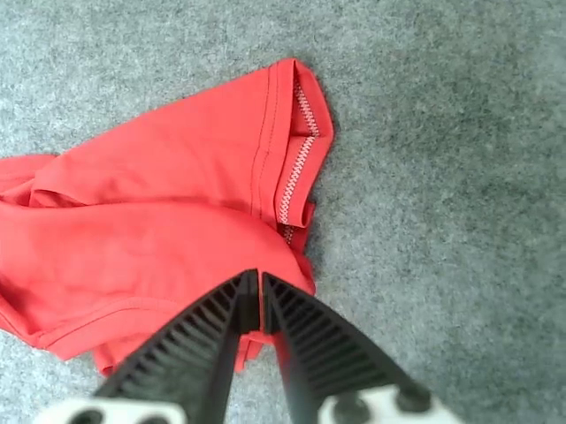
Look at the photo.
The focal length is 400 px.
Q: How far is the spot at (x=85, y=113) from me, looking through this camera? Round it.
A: 27 centimetres
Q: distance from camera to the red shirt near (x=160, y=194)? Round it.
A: 25 centimetres
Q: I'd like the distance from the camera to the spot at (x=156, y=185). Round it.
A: 25 centimetres
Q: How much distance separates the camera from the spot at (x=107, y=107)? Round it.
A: 27 centimetres
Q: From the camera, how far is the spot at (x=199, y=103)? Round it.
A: 25 centimetres
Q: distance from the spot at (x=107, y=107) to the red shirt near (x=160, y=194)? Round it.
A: 8 centimetres
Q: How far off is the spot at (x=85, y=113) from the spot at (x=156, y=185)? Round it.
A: 8 centimetres
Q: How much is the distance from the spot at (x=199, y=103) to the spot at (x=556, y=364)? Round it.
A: 27 centimetres
